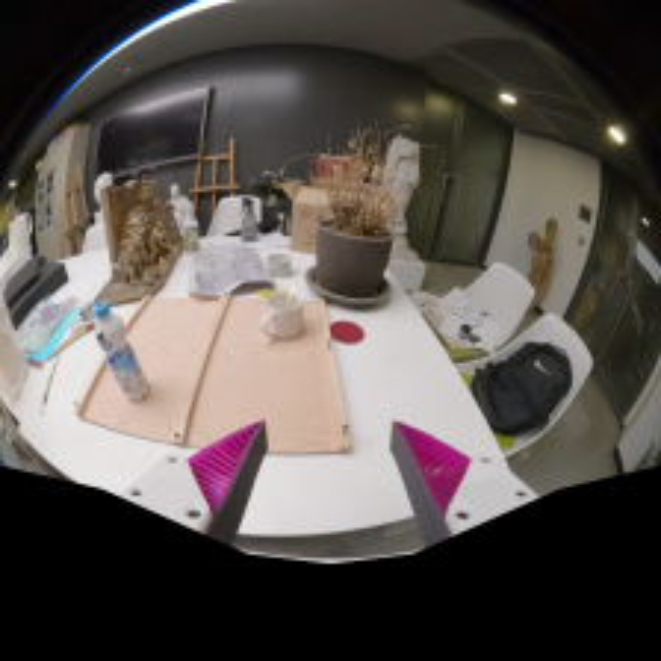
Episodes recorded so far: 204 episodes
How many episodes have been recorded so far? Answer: 204 episodes
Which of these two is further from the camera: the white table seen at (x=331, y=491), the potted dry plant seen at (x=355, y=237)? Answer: the potted dry plant
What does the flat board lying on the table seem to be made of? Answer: The flat board seems to be made of wood.
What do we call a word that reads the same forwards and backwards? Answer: A word that reads the same forwards and backwards is called a palindrome.
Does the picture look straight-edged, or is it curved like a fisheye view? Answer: It is curved like a fisheye view, with dark areas around the edges.
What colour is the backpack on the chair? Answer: The backpack is black.
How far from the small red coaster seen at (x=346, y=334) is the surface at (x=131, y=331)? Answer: approx. 0.580 m
